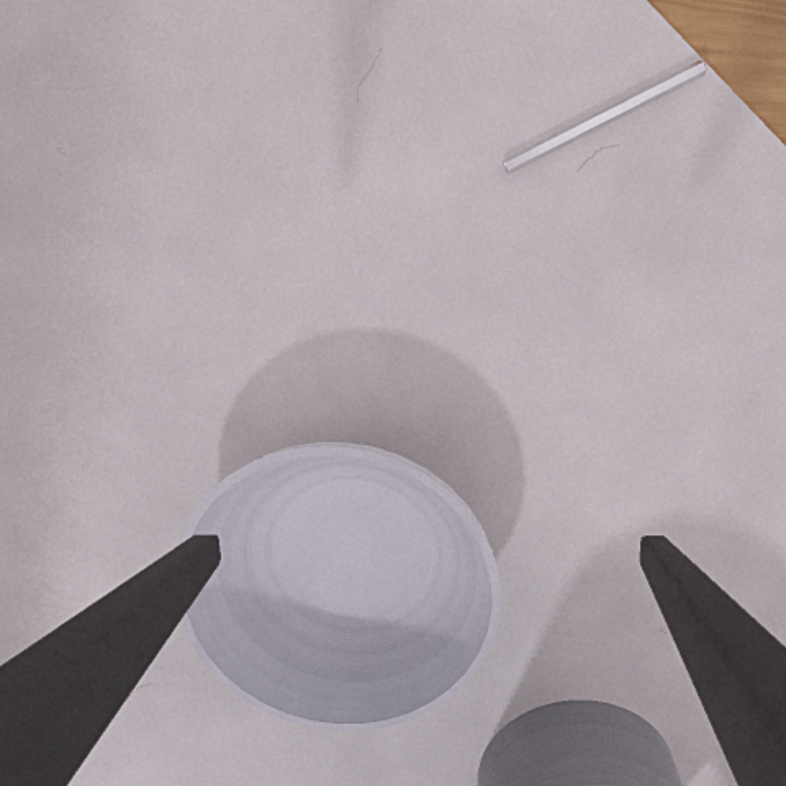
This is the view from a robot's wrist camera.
The axial distance from the jaws to pixel (61, 162) is 8.1 cm.
The axial distance from the jaws to the driver bit at (605, 117) is 7.5 cm.
The axial distance from the jaws to the bowl at (343, 587) is 8.0 cm.
The axial distance from the jaws to pixel (390, 339) is 8.2 cm.
The axial distance from the jaws to pixel (434, 451) is 8.3 cm.
The left/right gap between the gripper fingers and the bowl at (343, 587) measures 4.0 cm left.
